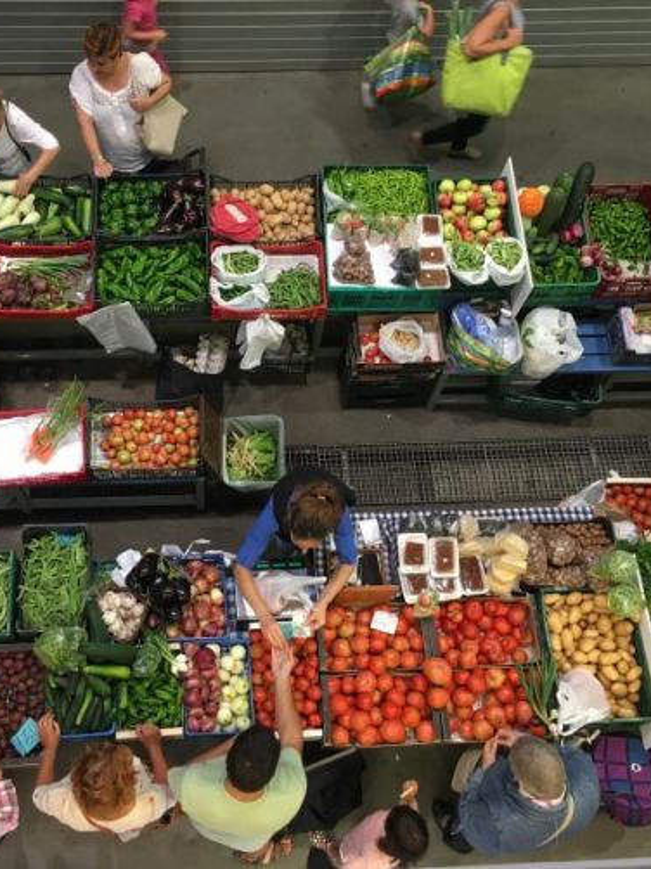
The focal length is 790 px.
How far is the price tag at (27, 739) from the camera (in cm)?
475.4
